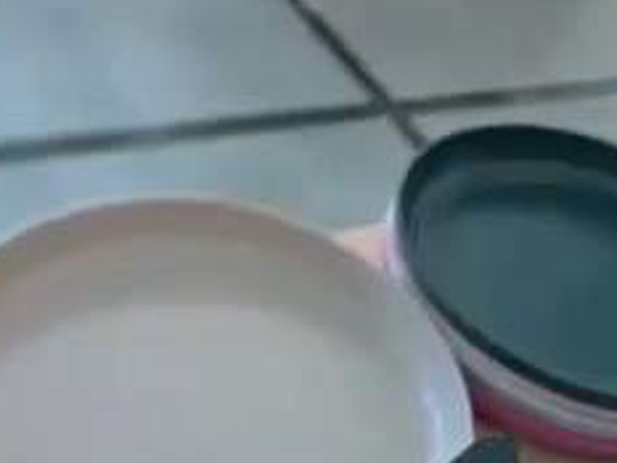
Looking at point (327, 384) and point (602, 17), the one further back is point (602, 17).
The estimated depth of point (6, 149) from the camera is 226.8cm.
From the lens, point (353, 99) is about 271.0cm away.
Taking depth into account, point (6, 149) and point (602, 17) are 240.7cm apart.
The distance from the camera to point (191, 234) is 37.1cm.
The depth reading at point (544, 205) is 45.1cm.
